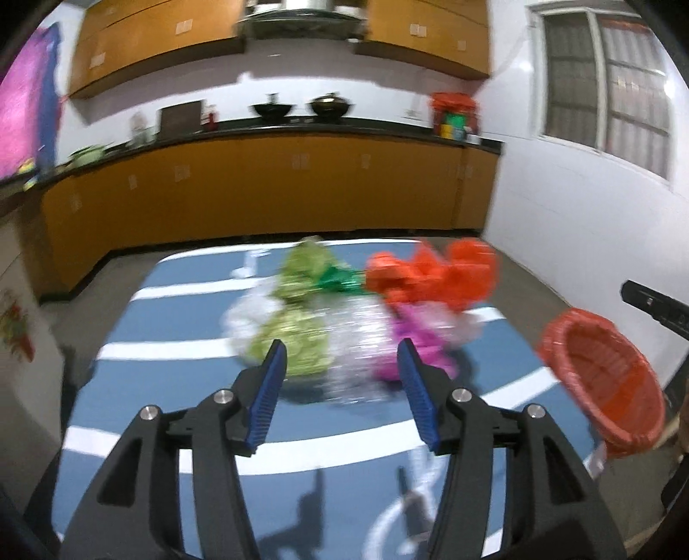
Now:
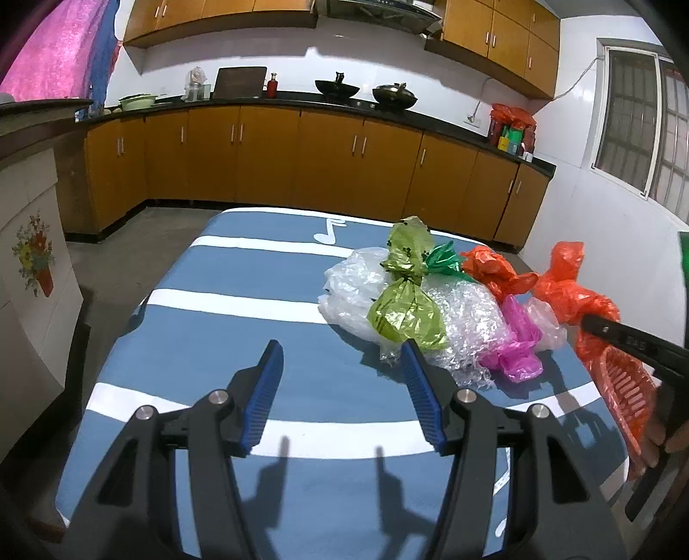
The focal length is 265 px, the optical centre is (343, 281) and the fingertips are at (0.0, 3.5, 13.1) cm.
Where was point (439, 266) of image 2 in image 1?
[327, 285]
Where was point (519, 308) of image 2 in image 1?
[414, 312]
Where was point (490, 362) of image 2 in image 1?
[390, 375]
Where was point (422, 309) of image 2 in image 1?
[303, 333]
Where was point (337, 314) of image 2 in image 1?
[236, 347]
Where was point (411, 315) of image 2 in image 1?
[294, 341]
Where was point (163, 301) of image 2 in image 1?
[110, 355]
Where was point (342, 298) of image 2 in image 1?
[236, 332]
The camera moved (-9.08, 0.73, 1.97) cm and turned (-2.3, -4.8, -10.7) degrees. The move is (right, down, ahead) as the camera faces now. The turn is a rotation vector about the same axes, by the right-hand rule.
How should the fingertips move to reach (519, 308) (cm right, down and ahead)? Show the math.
In image 1: (414, 312)
Lens distortion: too large to triangulate
Depth by eye ≈ 22.0 cm
Right of the camera ≈ 17.4 cm
Down from the camera ≈ 2.7 cm
Offset = (right, down, depth) - fingertips = (17.4, 2.7, 22.0) - (0.0, 3.5, 13.1) = (17.4, -0.8, 8.9) cm
Would the fingertips close on that exact spot? no
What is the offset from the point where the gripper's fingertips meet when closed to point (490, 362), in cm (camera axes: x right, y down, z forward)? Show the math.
In image 1: (390, 375)
Lens distortion: too large to triangulate
Depth by eye ≈ 20.8 cm
Right of the camera ≈ 13.5 cm
Down from the camera ≈ 7.5 cm
Offset = (right, down, depth) - fingertips = (13.5, 7.5, 20.8) - (0.0, 3.5, 13.1) = (13.5, 4.0, 7.7) cm
Would the fingertips close on that exact spot? no
